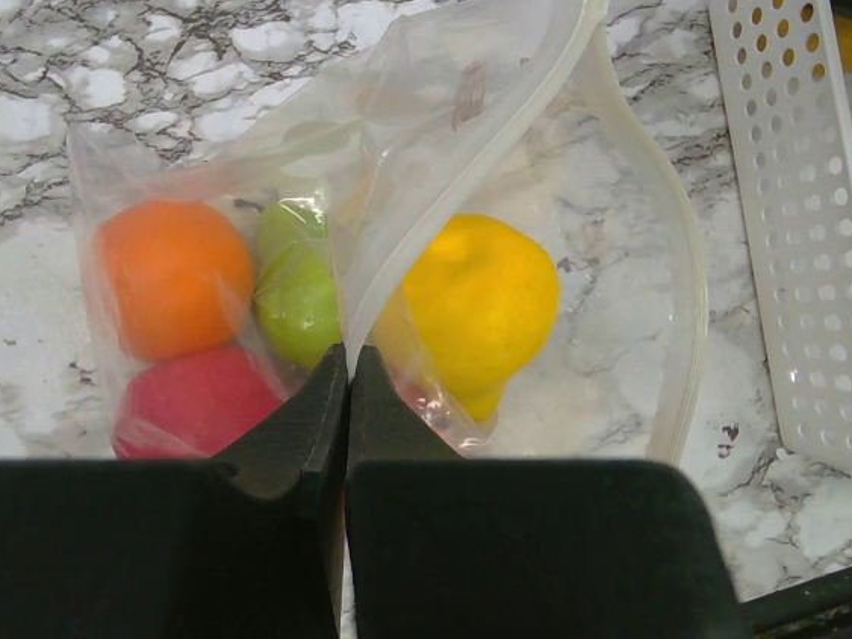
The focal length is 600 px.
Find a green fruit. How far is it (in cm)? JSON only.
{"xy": [297, 309], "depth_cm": 26.0}
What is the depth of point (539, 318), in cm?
21.9
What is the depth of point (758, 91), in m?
0.315
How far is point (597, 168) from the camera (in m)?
0.338
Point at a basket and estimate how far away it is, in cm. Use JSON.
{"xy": [795, 150], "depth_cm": 29.5}
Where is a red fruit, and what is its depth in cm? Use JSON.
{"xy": [186, 408], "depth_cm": 25.4}
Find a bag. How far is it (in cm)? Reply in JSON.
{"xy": [385, 146], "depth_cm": 33.8}
